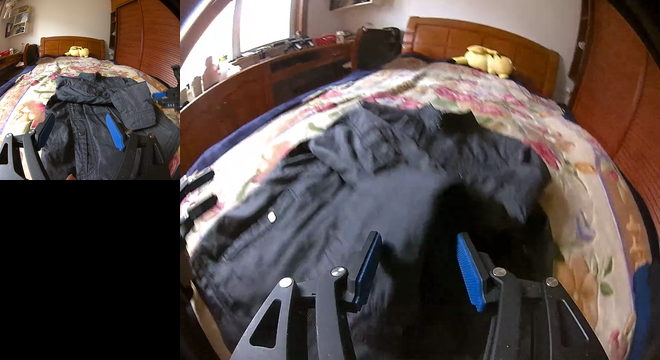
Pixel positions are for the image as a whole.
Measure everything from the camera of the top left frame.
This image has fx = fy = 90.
**Question:** Out of the plush toy at (78, 52) and the dark jacket at (82, 111), which one is the farther away?
a: the plush toy
b: the dark jacket
**Answer:** a

**Question:** Out of the headboard at (72, 44) and the floral blanket at (17, 105), which one is the farther away?
a: the floral blanket
b: the headboard
**Answer:** b

**Question:** Out of point (106, 24) and point (86, 95), which one is the farther away?
a: point (106, 24)
b: point (86, 95)
**Answer:** a

**Question:** Out of point (85, 101) and point (81, 94), which one is the farther away?
a: point (85, 101)
b: point (81, 94)
**Answer:** b

